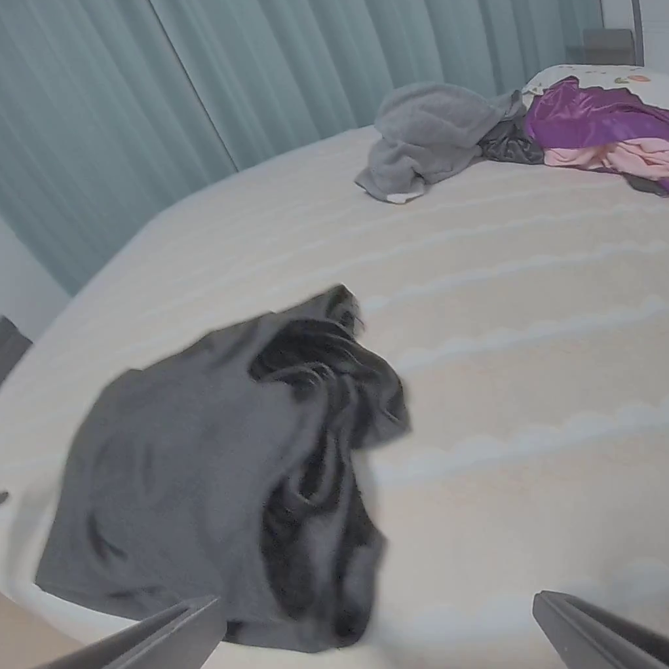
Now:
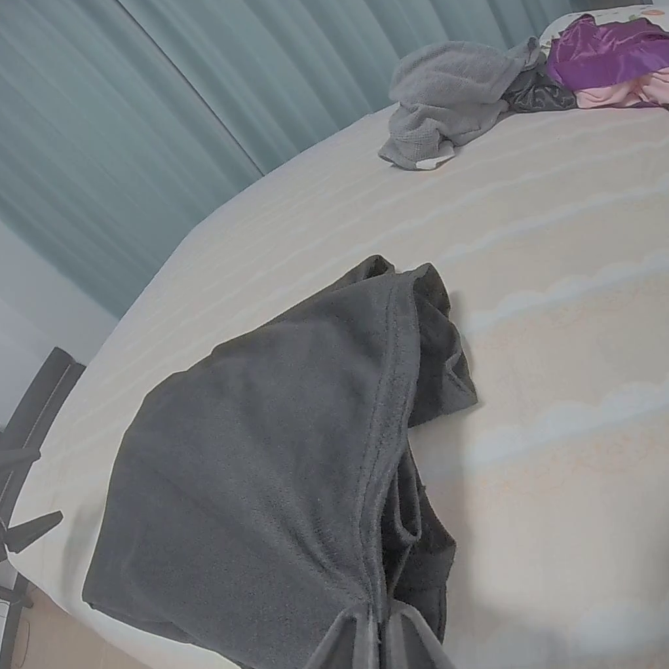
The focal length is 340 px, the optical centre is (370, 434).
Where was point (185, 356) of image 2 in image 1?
[144, 349]
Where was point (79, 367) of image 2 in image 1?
[25, 341]
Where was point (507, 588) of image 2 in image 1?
[423, 578]
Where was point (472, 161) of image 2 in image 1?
[438, 203]
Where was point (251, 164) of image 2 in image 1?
[228, 157]
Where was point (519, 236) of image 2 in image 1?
[466, 285]
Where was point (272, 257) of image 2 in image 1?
[240, 263]
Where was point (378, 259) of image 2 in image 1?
[341, 288]
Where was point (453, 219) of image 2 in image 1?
[412, 258]
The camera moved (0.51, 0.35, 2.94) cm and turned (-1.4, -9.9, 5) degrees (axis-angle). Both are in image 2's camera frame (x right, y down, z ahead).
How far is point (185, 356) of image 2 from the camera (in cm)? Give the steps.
Same point in image 1: (144, 349)
Lens distortion: too large to triangulate
Depth by eye ≈ 36.8 cm
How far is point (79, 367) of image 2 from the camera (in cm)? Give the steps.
Same point in image 1: (25, 341)
Lens distortion: too large to triangulate
Depth by eye ≈ 182.1 cm
